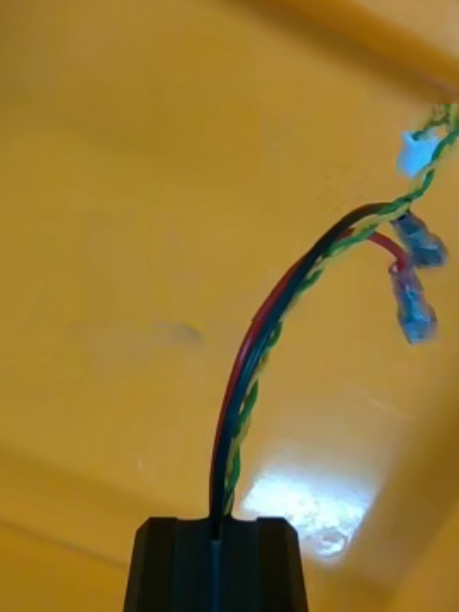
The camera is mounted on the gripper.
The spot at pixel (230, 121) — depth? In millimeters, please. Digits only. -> 253
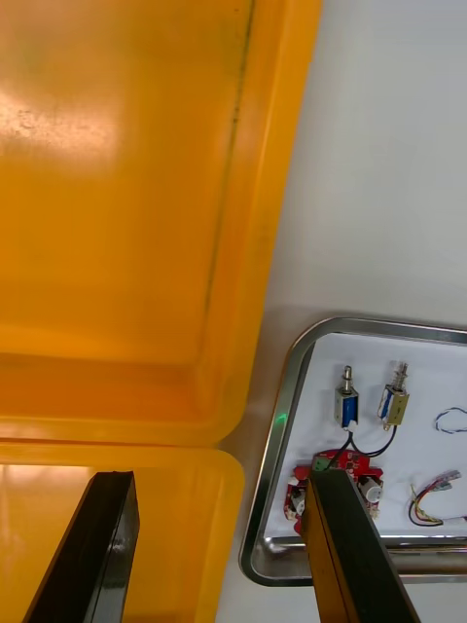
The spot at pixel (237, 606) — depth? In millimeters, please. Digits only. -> 378
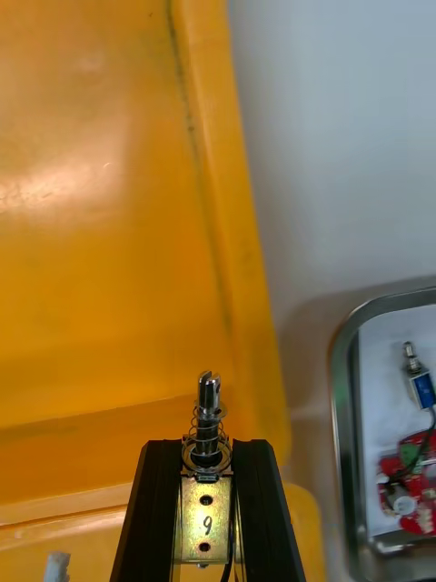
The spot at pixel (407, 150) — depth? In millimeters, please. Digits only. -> 212
